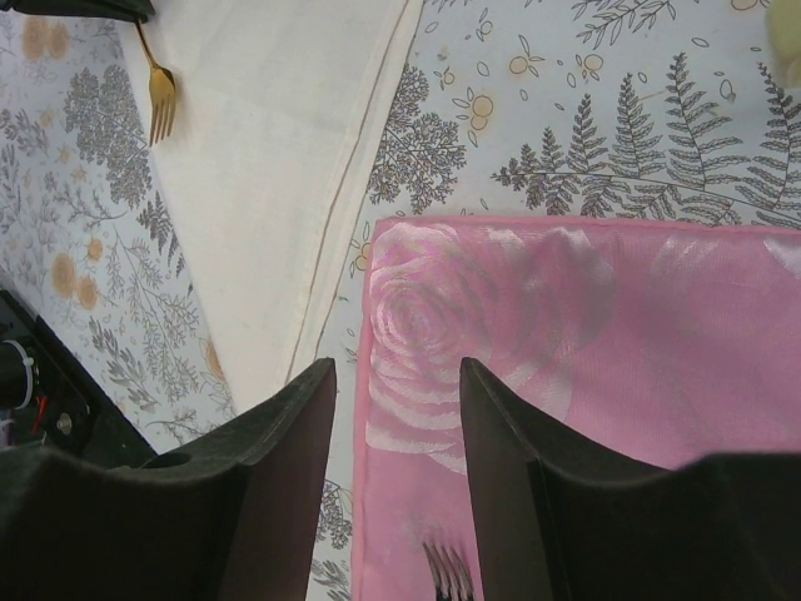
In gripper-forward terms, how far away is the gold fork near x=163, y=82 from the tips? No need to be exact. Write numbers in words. Twenty-six centimetres.
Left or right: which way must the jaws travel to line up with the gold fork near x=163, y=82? Left.
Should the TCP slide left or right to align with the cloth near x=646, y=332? Right.
